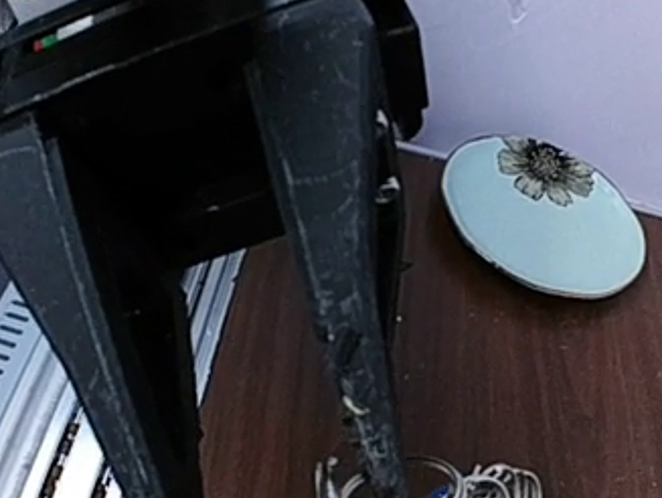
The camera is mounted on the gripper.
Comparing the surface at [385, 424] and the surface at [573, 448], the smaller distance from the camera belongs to the surface at [385, 424].
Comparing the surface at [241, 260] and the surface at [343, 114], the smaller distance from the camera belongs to the surface at [343, 114].
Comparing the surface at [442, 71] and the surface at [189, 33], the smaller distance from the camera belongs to the surface at [189, 33].
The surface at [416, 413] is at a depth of 45 centimeters.
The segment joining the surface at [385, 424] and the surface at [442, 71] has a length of 60 centimeters.
